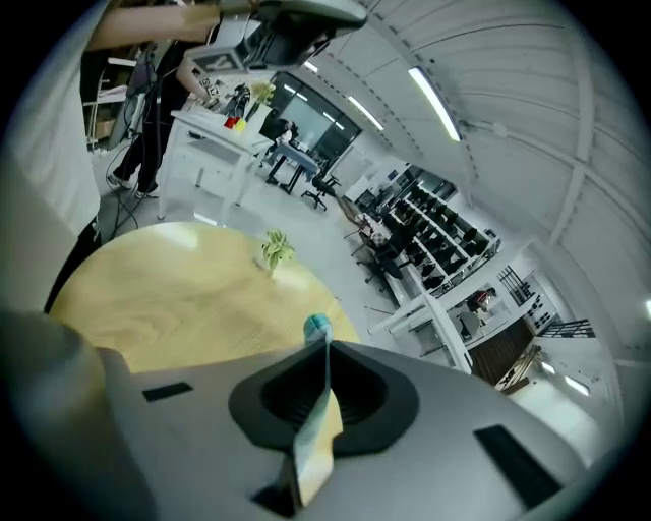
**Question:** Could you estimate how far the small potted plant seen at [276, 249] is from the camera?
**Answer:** Around 0.30 m

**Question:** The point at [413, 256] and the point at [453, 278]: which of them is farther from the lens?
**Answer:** The point at [413, 256]

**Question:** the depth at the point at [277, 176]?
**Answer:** Around 3.06 m

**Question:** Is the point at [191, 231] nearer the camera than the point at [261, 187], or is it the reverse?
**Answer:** The point at [191, 231]

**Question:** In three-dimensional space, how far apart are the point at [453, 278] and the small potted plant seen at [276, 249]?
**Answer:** Around 2.65 m

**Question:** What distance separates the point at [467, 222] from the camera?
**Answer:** Around 1.91 m

